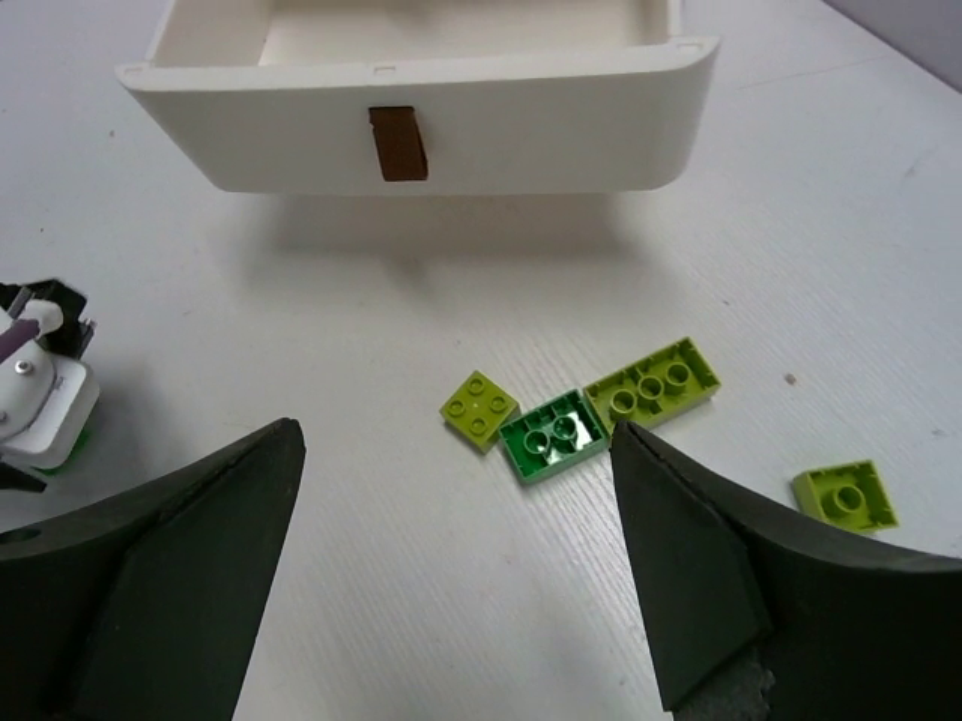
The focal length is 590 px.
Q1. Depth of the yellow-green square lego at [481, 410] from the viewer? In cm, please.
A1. Its depth is about 31.8 centimeters.

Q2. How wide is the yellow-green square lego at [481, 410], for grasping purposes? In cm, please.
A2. 3.2 centimeters, roughly.

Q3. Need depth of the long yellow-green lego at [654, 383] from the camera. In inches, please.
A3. Its depth is about 12.3 inches.

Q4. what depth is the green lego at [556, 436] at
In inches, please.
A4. I'd estimate 12.0 inches.

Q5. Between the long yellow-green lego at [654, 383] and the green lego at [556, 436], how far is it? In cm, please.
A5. Just about 6.0 centimeters.

